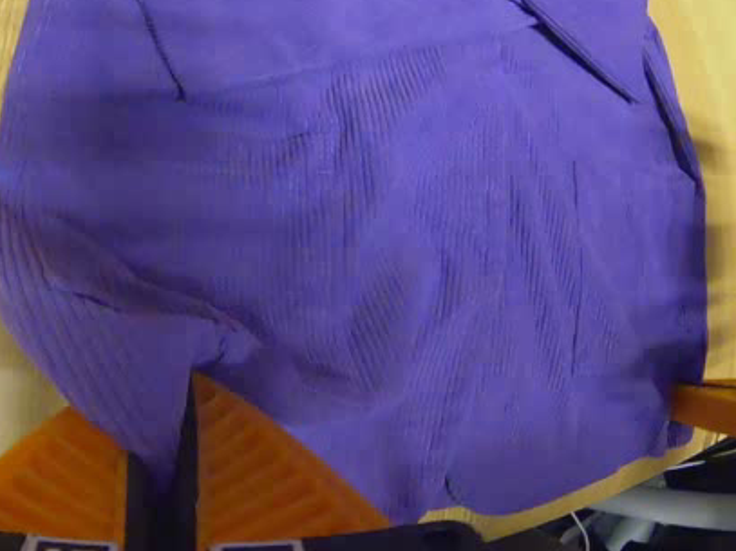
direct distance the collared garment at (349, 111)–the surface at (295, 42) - 5 centimeters
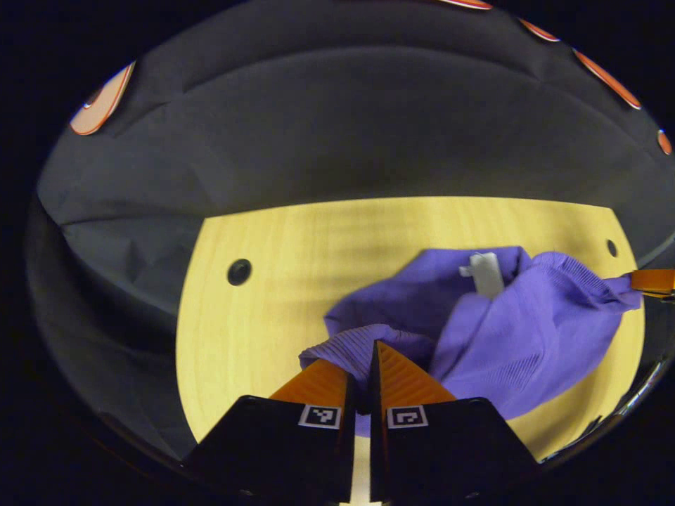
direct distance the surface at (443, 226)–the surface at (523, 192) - 21 centimeters
